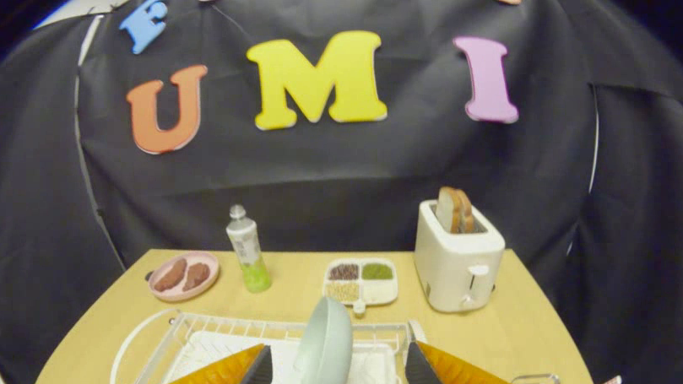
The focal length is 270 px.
Question: Estimate how far from the lens pixel (121, 278) is. Measure in inches.
Answer: around 24.5 inches

Question: Could you estimate how far pixel (237, 142) is from the camera in inches?
Answer: around 29.2 inches

Question: camera to pixel (506, 323) distance pls
Measure in inches.
Answer: around 15.4 inches

Question: Pixel (169, 94) closer than pixel (474, 344)? True or false?
Answer: false

Question: What's the camera's distance to pixel (116, 267) in inches?
Answer: around 29.8 inches

